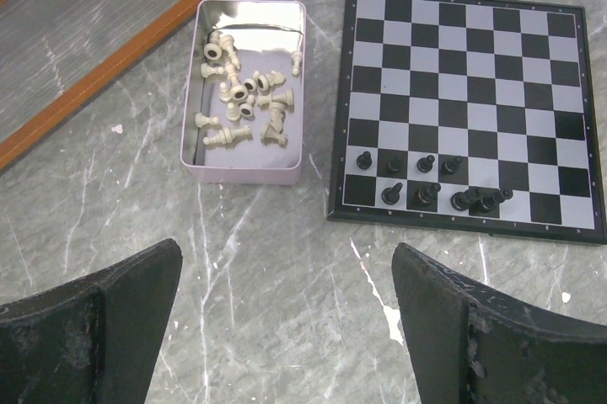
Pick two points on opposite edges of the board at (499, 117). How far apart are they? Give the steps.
Actual size: about 27.9 cm
Edge pixels: (337, 104), (595, 126)
Apparent size = sqrt((595 - 337)^2 + (126 - 104)^2) = 259 px
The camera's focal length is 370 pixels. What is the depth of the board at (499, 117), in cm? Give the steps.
Depth = focal length * actual size / apparent size = 370 * 27.9 / 259 = 39.9 cm
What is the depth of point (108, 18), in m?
0.43
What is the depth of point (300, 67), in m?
0.41
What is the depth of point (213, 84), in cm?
40.9
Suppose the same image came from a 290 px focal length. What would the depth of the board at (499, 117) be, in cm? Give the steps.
Depth = focal length * actual size / apparent size = 290 * 27.9 / 259 = 31.2 cm
